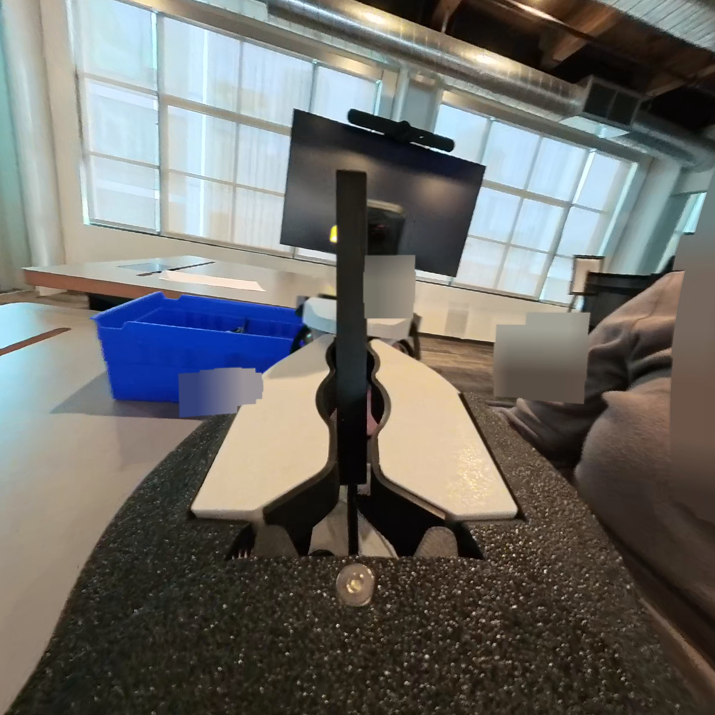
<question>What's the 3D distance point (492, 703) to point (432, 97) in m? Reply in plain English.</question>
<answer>Just about 4.59 metres.</answer>
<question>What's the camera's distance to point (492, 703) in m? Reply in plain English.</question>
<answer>It's 0.04 metres away.</answer>
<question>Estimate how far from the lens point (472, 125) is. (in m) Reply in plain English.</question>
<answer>Around 3.89 metres.</answer>
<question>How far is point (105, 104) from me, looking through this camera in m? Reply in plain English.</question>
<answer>I'd say 3.30 metres.</answer>
